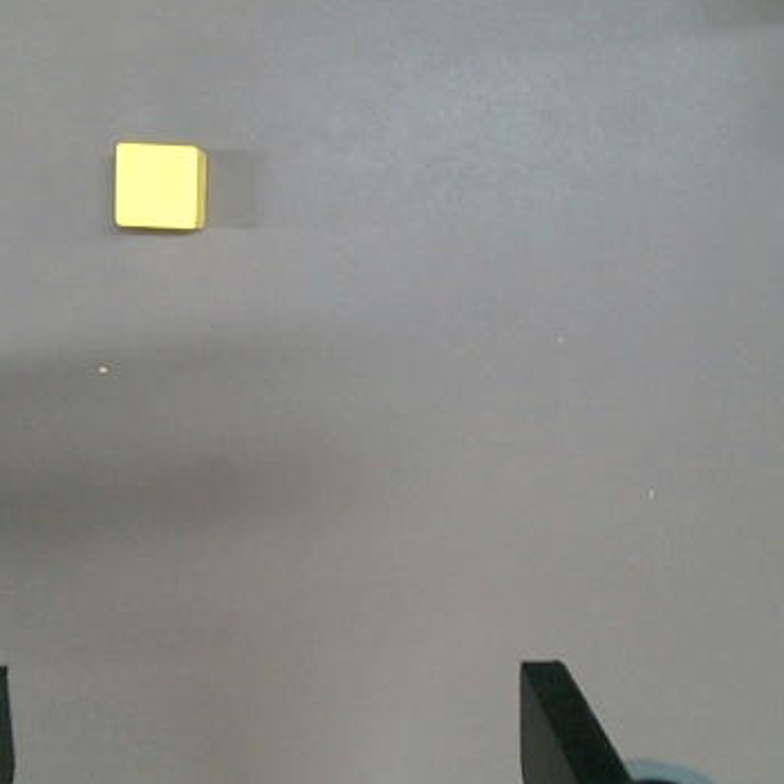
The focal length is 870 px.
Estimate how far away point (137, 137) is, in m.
0.570
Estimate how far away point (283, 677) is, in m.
0.628
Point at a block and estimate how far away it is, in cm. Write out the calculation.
Location: (157, 187)
Opposite edges: (113, 187), (209, 187)
Span in the image = 209 - 113 = 96 px
True span ≈ 5.8 cm
Depth = focal length · true span / span in the image = 870 · 5.8 / 96 = 52.6 cm
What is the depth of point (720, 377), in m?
0.589
